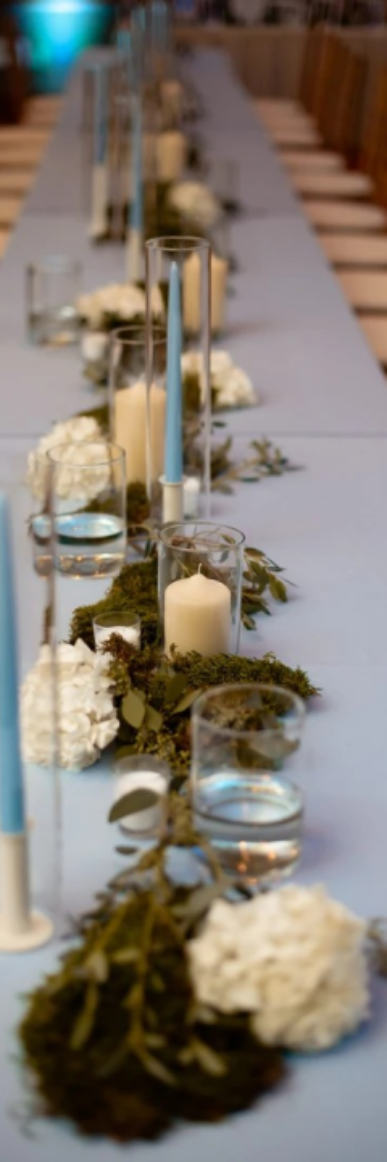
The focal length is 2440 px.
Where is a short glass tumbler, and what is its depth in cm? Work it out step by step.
Pixel: (249, 778)
Edges: (242, 683), (257, 886)
Apparent span = sqrt((257 - 242)^2 + (886 - 683)^2) = 204 px
True span ≈ 17.1 cm
Depth = focal length * true span / apparent span = 2440 * 17.1 / 204 = 204.5 cm
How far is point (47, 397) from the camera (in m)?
3.520
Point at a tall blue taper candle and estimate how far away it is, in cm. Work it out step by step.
Pixel: (173, 381)
Edges: (173, 483), (174, 262)
Apparent span = sqrt((174 - 173)^2 + (483 - 262)^2) = 221 px
True span ≈ 23.9 cm
Depth = focal length * true span / apparent span = 2440 * 23.9 / 221 = 263.9 cm
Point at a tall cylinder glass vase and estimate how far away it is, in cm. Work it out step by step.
Pixel: (191, 354)
Edges: (178, 238), (203, 515)
Apparent span = sqrt((203 - 178)^2 + (515 - 238)^2) = 278 px
True span ≈ 35.1 cm
Depth = focal length * true span / apparent span = 2440 * 35.1 / 278 = 308.1 cm
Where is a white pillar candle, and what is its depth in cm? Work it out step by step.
Pixel: (139, 430)
Edges: (139, 380), (144, 483)
Apparent span = sqrt((144 - 139)^2 + (483 - 380)^2) = 103 px
True span ≈ 12.7 cm
Depth = focal length * true span / apparent span = 2440 * 12.7 / 103 = 300.9 cm
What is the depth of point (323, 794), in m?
2.250
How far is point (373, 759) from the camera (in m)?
2.315
